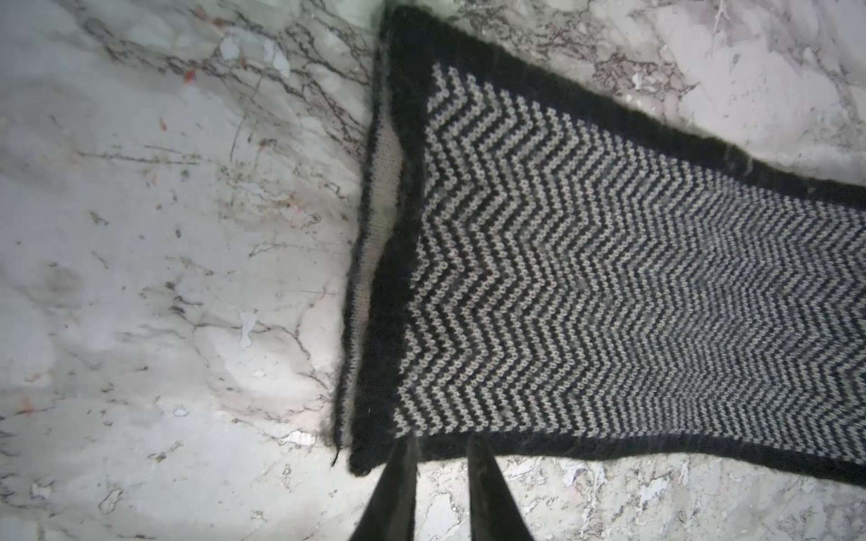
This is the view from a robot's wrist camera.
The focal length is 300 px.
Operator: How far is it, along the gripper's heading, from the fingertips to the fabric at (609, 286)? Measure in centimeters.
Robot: It's 10.5 centimeters.
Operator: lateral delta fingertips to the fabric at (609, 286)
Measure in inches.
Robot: 4.3 inches to the right, more or less.
